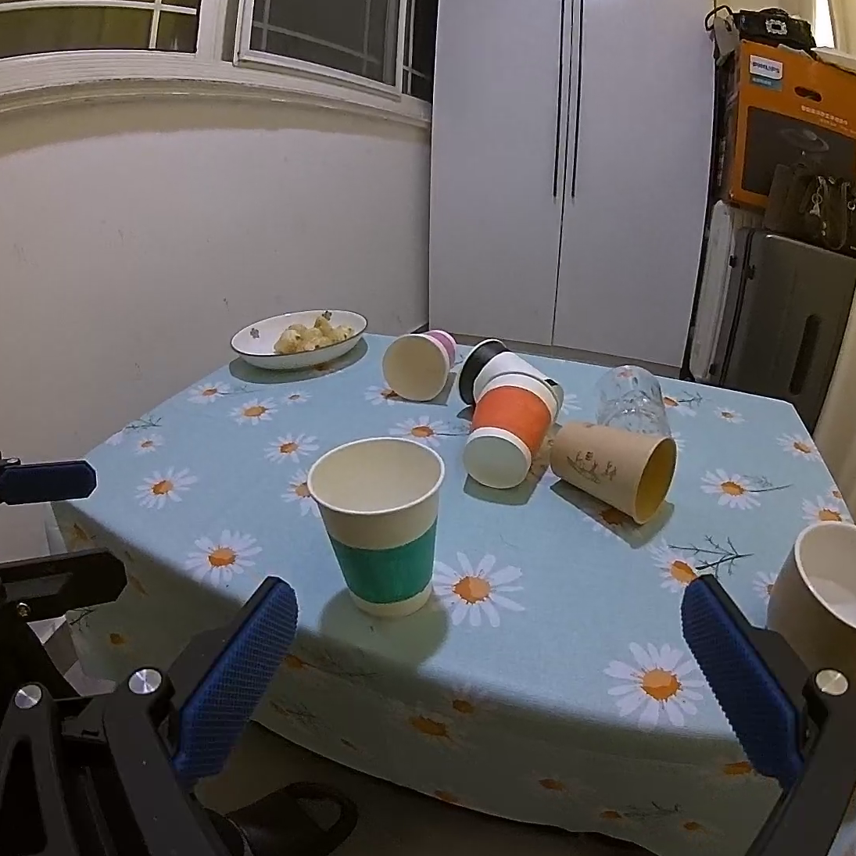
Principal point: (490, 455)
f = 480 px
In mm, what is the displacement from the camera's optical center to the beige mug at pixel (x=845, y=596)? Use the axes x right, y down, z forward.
(242, 98, 246)
